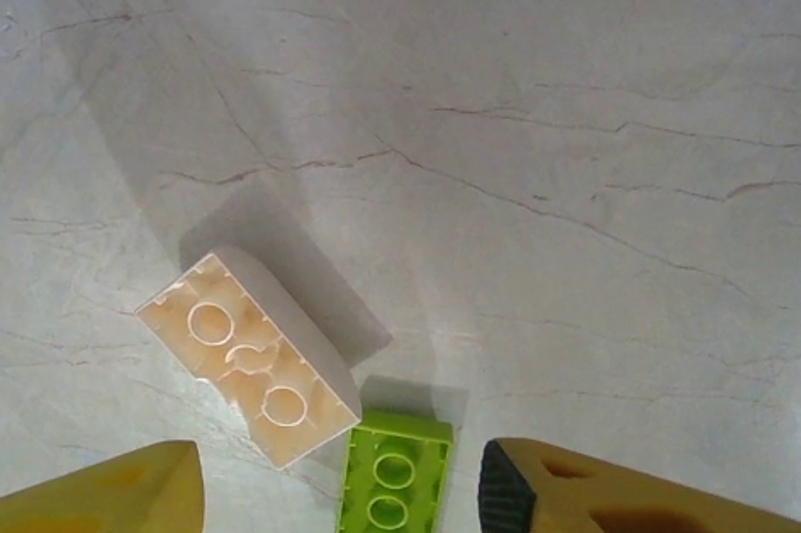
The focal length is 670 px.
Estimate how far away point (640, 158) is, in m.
0.18
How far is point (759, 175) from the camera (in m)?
0.17
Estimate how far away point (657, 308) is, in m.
0.19
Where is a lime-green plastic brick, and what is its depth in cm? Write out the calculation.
Pixel: (397, 452)
Endpoints: (343, 494), (436, 511)
Size in the image = √((436 - 343)² + (511 - 494)²) = 95 px
Actual size ≈ 3.0 cm
Depth = focal length × actual size / size in the image = 670 × 3.0 / 95 = 21.2 cm
